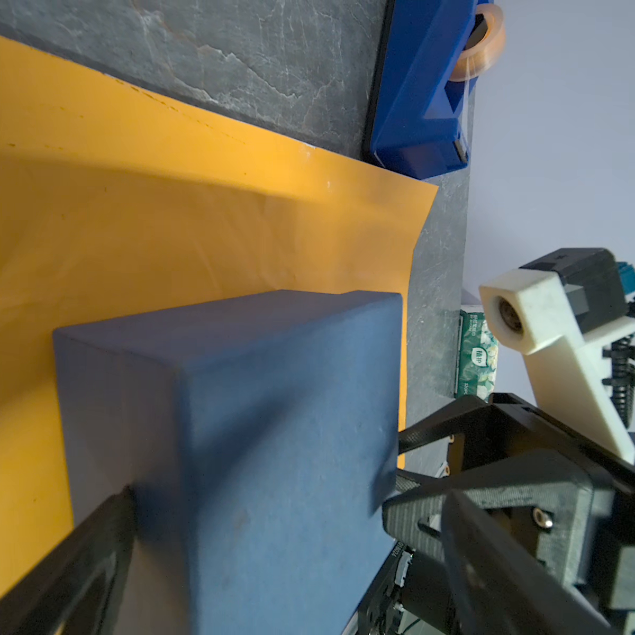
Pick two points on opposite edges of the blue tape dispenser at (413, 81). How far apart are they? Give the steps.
Real size ≈ 7.3 cm
Edges: (376, 74), (470, 93)
Size in the image = √((470 - 376)² + (93 - 74)²) = 96 px
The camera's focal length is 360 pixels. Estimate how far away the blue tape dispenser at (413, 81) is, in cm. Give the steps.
Depth = focal length · real size / size in the image = 360 · 7.3 / 96 = 27.4 cm
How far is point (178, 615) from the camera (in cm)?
8.8
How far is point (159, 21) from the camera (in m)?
0.15
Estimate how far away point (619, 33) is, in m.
0.49
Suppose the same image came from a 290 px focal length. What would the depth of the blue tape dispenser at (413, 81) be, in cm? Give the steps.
Depth = focal length · real size / size in the image = 290 · 7.3 / 96 = 22.1 cm
